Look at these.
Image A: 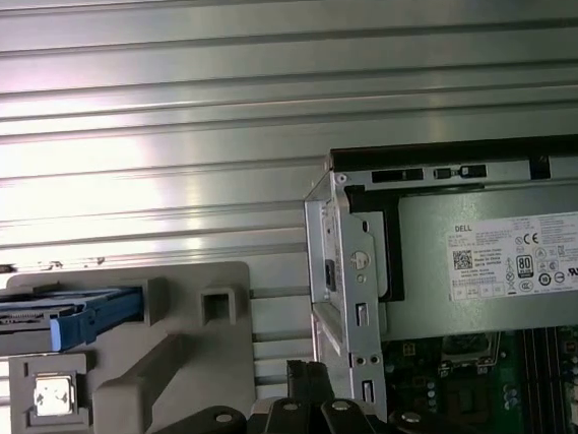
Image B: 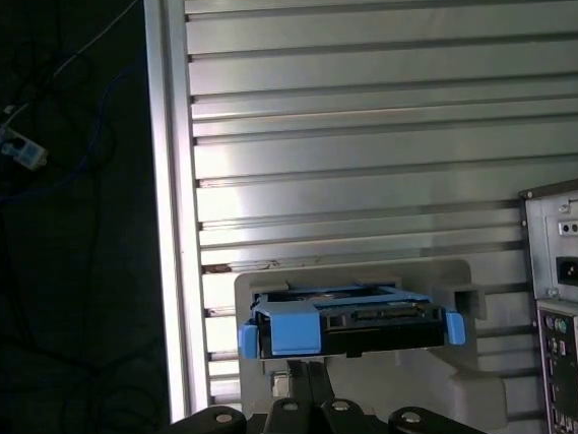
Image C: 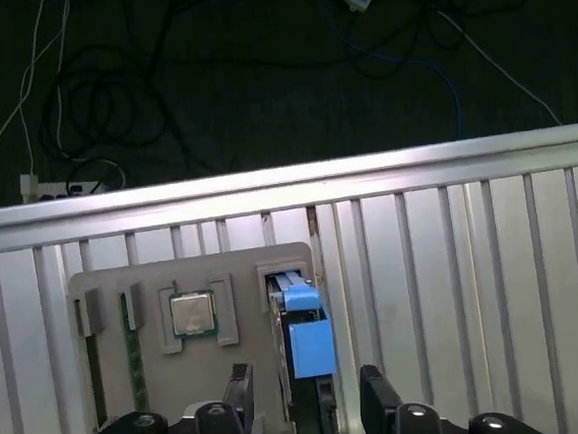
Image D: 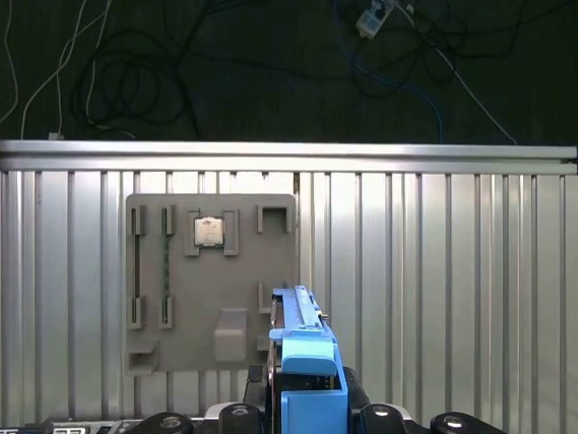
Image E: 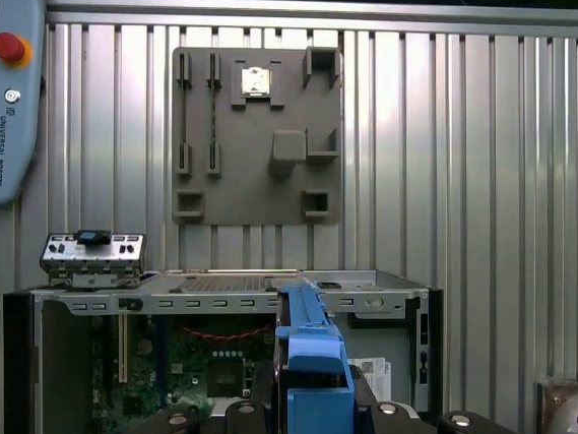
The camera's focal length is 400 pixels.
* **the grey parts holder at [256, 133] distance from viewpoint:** 495 mm.
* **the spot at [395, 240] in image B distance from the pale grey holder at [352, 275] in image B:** 53 mm.
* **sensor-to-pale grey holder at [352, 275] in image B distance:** 369 mm.
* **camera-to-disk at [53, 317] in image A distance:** 210 mm.
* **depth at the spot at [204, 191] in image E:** 487 mm.
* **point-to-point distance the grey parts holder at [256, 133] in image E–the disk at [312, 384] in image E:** 399 mm.
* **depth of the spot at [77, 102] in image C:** 1166 mm.
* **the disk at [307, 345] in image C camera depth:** 192 mm.
